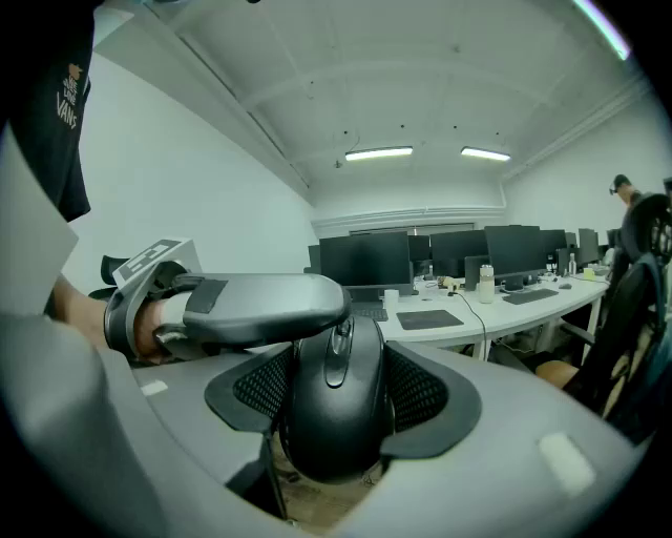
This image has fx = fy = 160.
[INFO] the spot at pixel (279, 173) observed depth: 264.7 cm
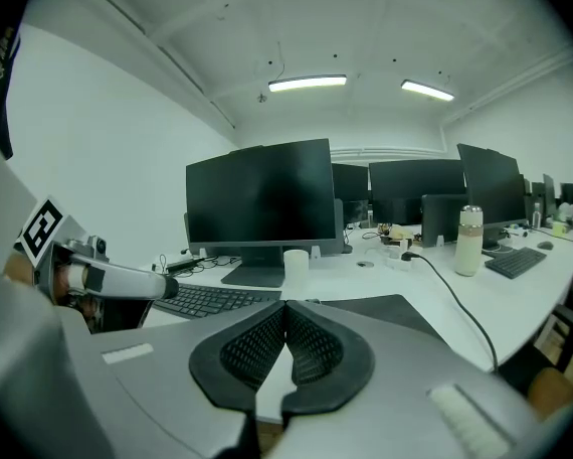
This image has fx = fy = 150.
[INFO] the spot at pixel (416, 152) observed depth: 260.5 cm
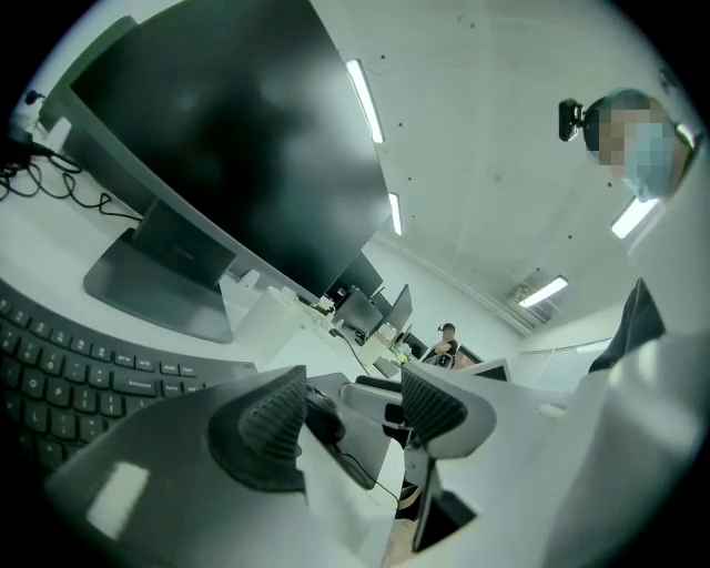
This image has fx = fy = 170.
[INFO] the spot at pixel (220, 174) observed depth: 13.9 cm
